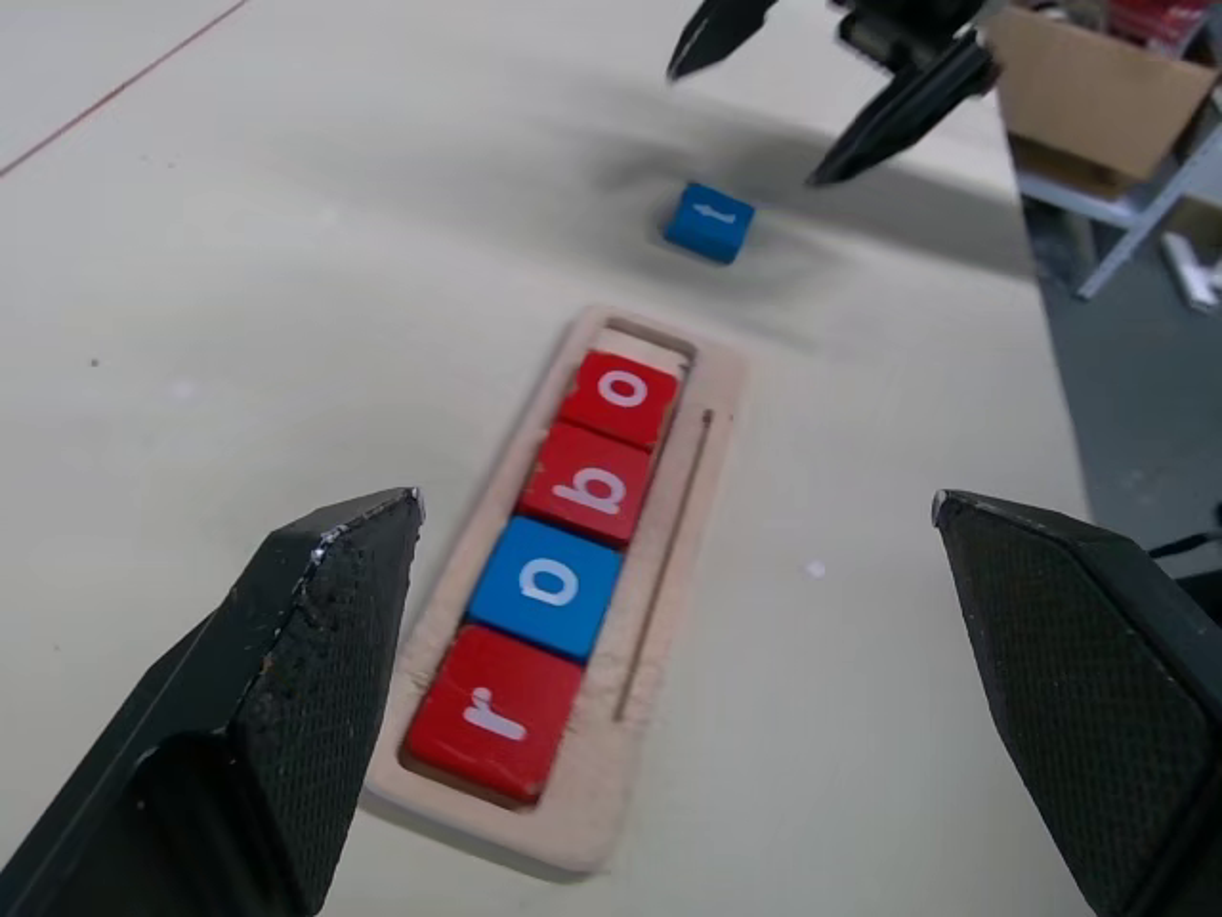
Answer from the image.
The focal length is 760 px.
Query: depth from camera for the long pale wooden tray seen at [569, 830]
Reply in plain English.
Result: It's about 0.160 meters away.
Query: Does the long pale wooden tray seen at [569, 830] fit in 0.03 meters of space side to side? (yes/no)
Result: No.
